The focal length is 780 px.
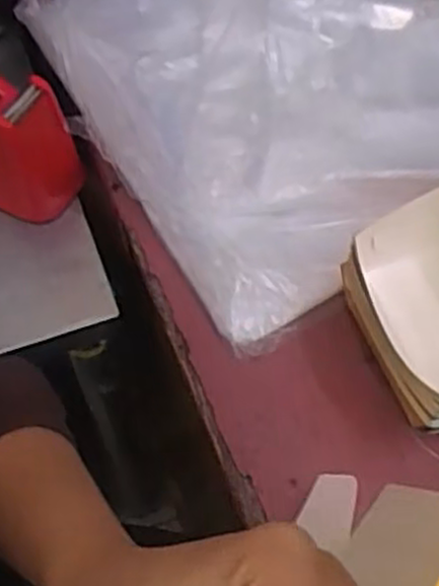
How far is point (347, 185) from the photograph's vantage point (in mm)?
538

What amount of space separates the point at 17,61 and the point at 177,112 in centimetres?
19.6

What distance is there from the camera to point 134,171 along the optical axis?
0.54m

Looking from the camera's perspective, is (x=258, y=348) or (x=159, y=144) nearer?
(x=258, y=348)

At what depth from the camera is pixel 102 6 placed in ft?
2.03

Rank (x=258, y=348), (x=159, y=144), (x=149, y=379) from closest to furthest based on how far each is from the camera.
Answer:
(x=258, y=348), (x=159, y=144), (x=149, y=379)

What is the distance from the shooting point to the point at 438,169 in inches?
20.58

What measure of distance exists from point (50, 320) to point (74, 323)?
1.8cm

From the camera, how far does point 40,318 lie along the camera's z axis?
21.63 inches

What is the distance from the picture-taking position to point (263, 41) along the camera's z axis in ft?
1.93

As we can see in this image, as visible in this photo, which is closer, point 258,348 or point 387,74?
point 258,348

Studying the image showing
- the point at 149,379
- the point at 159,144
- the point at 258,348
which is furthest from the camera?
the point at 149,379

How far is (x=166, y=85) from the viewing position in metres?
0.60

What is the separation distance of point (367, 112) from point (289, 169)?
72mm

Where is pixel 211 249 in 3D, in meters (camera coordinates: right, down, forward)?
(-0.006, -0.027, 0.510)

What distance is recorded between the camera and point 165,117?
0.58 m

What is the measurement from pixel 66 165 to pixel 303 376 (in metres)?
0.23

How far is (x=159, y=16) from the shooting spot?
62.6 centimetres

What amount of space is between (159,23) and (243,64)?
0.281ft

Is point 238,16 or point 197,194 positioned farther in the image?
point 238,16

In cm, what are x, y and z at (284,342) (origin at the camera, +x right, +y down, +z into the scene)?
(4.2, 3.2, 50.6)

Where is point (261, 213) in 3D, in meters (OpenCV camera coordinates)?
(0.028, -0.054, 0.543)

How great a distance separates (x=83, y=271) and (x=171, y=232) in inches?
3.14
